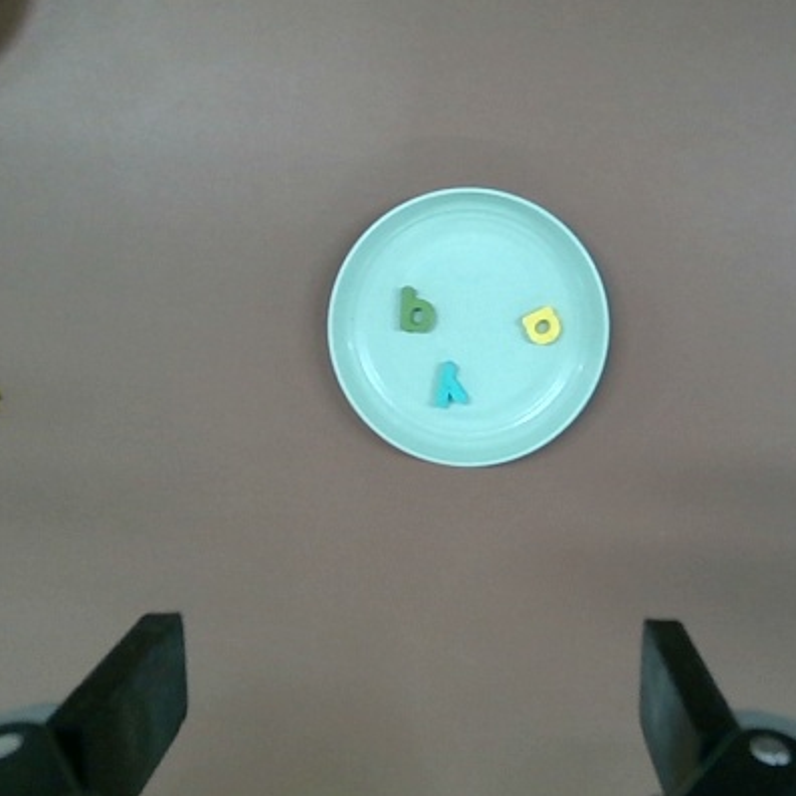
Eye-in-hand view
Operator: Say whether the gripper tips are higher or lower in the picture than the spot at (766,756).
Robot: higher
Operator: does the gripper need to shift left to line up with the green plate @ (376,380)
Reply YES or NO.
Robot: YES
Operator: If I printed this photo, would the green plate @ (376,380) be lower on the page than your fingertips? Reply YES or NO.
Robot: NO
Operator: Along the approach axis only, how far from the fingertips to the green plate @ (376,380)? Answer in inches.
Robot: 16.1 in
